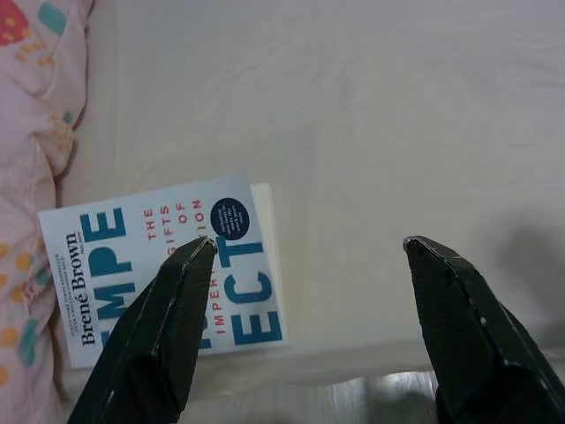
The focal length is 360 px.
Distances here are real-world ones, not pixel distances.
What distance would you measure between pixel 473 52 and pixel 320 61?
167mm

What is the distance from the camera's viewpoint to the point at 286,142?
0.373m

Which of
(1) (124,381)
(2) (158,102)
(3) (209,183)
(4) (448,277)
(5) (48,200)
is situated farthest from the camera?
(2) (158,102)

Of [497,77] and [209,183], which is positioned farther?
[497,77]

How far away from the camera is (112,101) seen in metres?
0.434

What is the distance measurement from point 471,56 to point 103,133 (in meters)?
0.421

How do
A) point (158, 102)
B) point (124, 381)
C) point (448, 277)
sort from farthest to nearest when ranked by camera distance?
point (158, 102), point (448, 277), point (124, 381)

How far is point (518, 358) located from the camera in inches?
2.55

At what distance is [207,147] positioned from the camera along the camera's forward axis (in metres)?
0.385

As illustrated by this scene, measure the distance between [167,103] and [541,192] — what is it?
0.394 m

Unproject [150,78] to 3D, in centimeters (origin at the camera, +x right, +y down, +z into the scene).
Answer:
(-16.7, -16.4, 44.1)

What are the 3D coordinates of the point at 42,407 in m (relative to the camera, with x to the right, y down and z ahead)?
(-0.189, 0.151, 0.280)

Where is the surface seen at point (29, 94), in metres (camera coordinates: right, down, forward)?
(-0.253, -0.115, 0.354)

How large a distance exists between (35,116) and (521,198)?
461 mm

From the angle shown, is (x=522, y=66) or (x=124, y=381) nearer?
(x=124, y=381)

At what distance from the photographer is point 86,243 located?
0.315 meters

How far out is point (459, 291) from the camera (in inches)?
3.11

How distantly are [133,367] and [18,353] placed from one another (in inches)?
11.11

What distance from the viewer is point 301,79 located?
15.93 inches

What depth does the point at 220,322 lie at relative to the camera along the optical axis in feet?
0.988

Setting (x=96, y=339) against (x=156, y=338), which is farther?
(x=96, y=339)

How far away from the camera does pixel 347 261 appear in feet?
1.043

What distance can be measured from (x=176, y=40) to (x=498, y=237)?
17.00 inches
